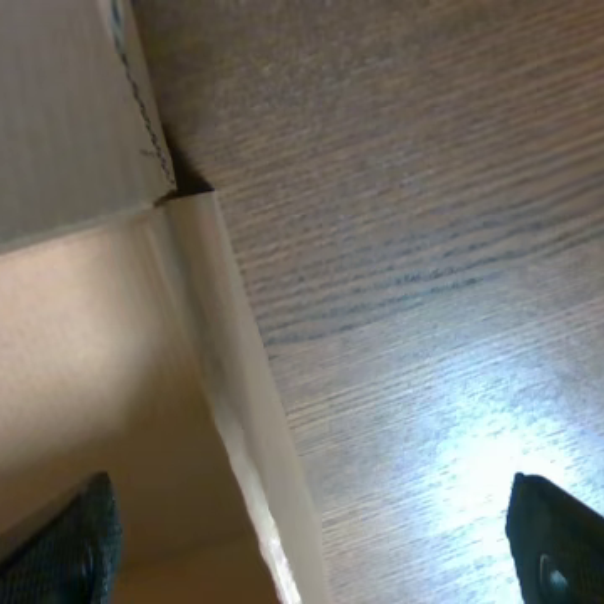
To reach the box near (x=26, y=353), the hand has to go left.
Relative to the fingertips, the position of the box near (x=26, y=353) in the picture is higher.
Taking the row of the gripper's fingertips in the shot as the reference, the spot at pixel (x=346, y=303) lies above it.
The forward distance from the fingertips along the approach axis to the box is 9 cm.
